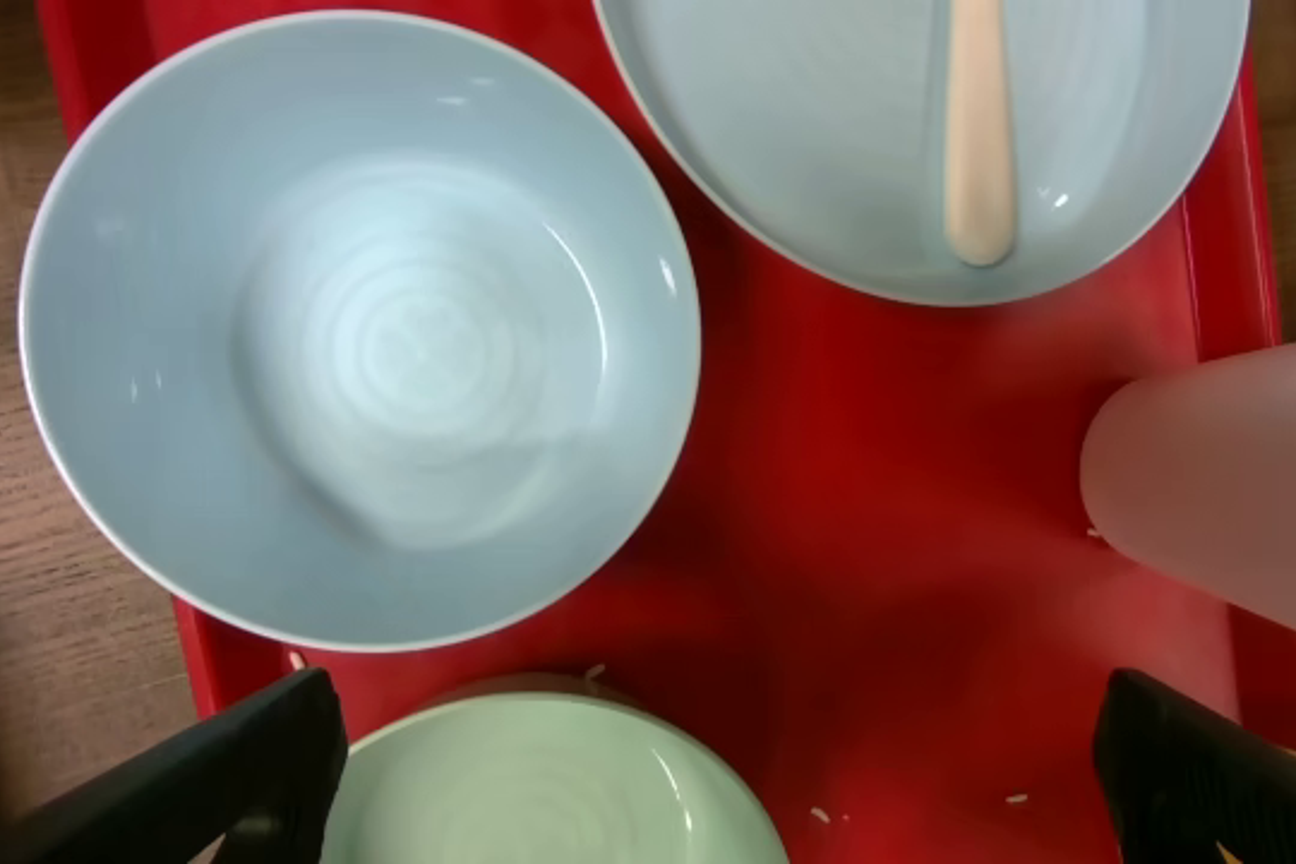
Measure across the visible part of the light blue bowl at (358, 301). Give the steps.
Physical span ≈ 11.7 cm
Edges: (22, 331), (697, 331)
Apparent span = 697 - 22 = 675 px
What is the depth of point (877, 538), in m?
0.219
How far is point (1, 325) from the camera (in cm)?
17.3
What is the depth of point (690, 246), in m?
0.205
